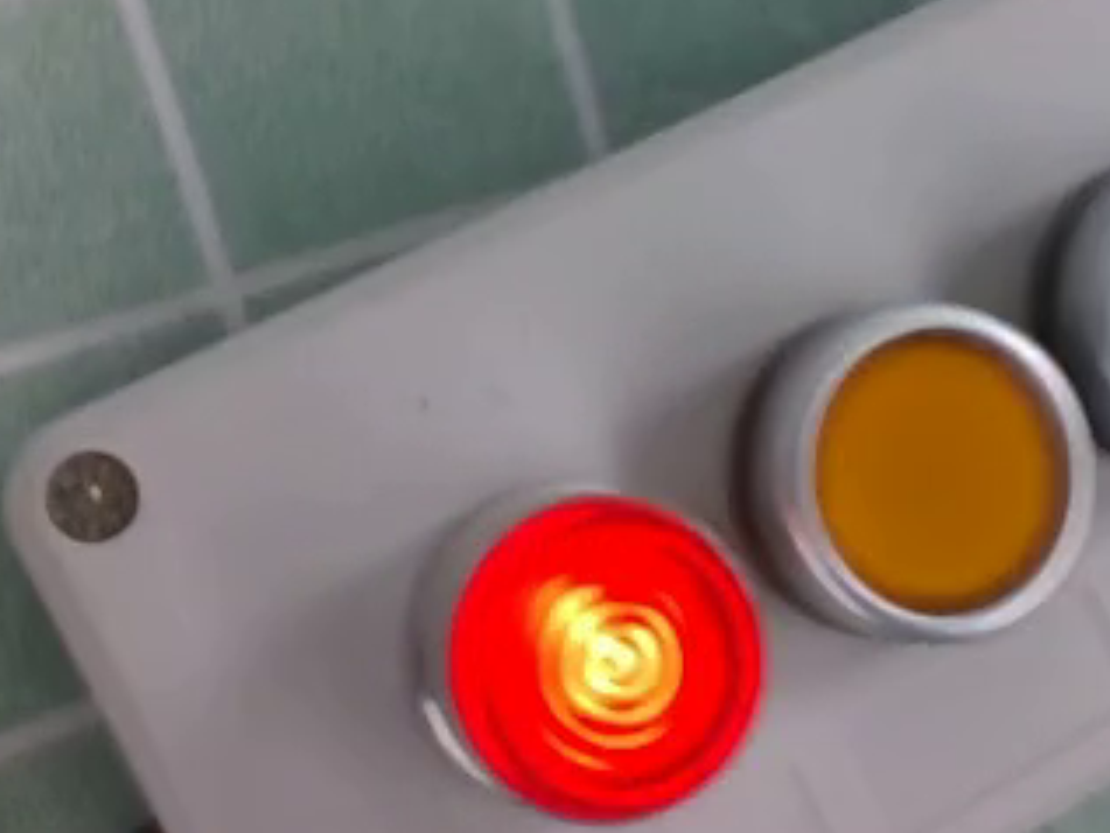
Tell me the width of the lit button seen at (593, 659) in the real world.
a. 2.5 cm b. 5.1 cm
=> a
